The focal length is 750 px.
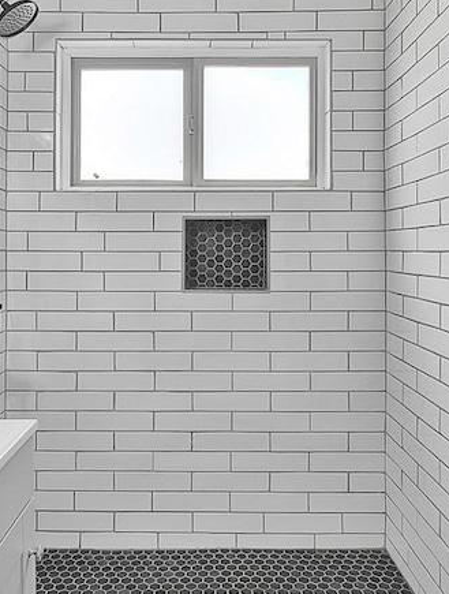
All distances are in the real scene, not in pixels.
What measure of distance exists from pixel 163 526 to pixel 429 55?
6.96 ft

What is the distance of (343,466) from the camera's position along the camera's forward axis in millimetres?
3235

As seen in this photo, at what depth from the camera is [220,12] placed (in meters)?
3.15

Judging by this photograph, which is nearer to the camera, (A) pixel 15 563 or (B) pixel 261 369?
(A) pixel 15 563

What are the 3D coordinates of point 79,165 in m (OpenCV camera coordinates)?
(-0.63, -0.57, 3.23)

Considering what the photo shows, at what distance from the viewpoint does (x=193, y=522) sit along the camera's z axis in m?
3.20

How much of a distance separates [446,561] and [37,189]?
6.88 ft

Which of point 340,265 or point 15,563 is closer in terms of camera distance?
point 15,563

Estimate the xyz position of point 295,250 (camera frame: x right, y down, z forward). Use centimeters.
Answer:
(30, -20, 321)

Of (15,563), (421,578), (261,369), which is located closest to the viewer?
(15,563)

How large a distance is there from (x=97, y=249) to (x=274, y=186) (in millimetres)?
809

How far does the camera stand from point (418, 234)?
8.98ft

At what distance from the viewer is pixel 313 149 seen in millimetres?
3288

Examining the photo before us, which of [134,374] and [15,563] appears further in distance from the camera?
[134,374]

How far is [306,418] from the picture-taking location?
3.22 metres

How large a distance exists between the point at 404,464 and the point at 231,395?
2.45ft

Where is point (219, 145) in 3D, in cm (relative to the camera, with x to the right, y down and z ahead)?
(-3, -66, 327)

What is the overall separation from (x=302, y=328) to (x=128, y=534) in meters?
1.14

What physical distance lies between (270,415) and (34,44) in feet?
6.13

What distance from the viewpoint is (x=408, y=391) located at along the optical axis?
2.89 meters

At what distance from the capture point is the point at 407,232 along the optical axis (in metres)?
2.88

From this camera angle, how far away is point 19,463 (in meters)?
1.67

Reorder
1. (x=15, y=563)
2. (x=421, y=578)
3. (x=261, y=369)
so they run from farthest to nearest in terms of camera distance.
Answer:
(x=261, y=369) → (x=421, y=578) → (x=15, y=563)
